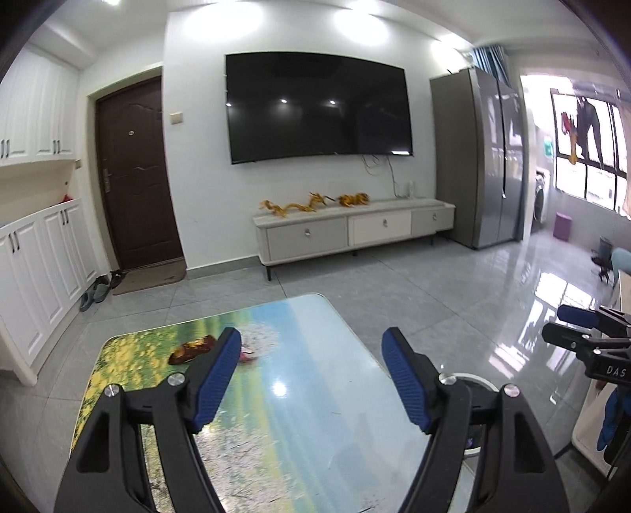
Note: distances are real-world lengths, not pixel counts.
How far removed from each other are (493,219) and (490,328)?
1414 mm

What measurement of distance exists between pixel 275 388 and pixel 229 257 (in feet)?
5.352

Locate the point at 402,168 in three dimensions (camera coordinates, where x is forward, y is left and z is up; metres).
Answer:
(2.018, -0.847, 0.910)

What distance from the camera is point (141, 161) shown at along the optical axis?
1.777 metres

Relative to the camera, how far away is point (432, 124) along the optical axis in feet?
6.353

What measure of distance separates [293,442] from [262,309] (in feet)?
1.078

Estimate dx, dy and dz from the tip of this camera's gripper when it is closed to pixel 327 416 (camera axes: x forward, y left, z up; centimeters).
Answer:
(16.0, -2.2, -17.4)

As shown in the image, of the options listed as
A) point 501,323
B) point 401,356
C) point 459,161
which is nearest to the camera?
point 401,356

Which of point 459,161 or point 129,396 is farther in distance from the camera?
point 459,161

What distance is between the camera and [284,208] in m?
1.698

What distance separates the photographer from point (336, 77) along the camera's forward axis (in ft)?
4.801

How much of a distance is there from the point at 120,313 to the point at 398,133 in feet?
8.810

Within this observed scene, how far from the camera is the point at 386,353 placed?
0.105 m

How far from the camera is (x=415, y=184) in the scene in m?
2.124

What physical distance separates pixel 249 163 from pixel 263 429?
169.3 centimetres

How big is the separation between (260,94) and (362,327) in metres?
1.652

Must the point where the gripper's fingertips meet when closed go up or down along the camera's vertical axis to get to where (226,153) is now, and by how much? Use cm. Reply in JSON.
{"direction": "up", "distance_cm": 84.2}

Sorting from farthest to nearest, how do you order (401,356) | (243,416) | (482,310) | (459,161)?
(459,161), (482,310), (243,416), (401,356)

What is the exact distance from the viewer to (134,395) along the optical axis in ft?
0.197

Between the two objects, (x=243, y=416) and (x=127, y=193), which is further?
(x=127, y=193)

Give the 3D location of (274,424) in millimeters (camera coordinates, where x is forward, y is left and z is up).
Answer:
(282, 52, -219)

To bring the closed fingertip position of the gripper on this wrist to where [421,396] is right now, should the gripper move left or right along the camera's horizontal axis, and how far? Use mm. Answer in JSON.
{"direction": "right", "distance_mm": 37}

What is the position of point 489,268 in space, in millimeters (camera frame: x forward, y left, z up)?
(1607, -1464, -18)

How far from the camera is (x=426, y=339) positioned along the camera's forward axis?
3.364 feet

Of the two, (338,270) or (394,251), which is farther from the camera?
(394,251)

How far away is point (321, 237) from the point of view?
169.9 cm

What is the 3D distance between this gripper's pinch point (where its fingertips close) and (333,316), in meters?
0.383
